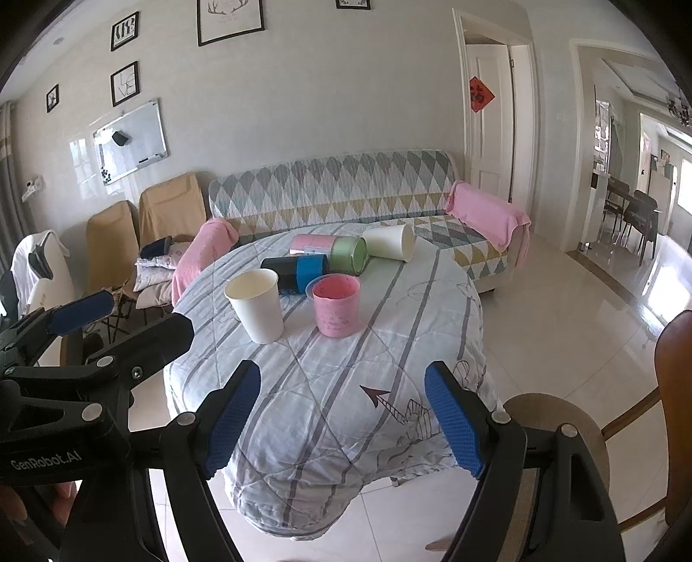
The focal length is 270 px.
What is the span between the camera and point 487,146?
2.142 meters

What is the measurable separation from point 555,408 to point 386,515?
595 millimetres

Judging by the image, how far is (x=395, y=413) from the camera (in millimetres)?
269

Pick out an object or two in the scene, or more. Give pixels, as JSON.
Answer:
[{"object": "clear cup", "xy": [312, 286]}]

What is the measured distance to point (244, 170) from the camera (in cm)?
145.5

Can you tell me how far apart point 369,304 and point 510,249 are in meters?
1.200

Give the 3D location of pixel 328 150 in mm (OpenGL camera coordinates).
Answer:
(-80, 919, -1506)

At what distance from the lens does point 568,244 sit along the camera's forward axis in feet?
5.968

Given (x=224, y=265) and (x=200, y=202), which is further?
(x=200, y=202)

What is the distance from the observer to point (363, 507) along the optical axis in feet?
2.155

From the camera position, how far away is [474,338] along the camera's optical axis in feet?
1.098

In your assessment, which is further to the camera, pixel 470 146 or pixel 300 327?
pixel 470 146

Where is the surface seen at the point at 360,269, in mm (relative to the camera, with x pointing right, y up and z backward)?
(34, 47, -477)

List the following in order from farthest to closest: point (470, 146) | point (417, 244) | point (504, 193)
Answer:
point (504, 193), point (470, 146), point (417, 244)

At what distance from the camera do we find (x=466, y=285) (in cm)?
42.4

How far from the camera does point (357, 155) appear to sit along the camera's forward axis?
150.0 cm

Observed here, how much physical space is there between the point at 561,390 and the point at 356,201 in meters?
1.503

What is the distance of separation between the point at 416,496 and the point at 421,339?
0.700 meters
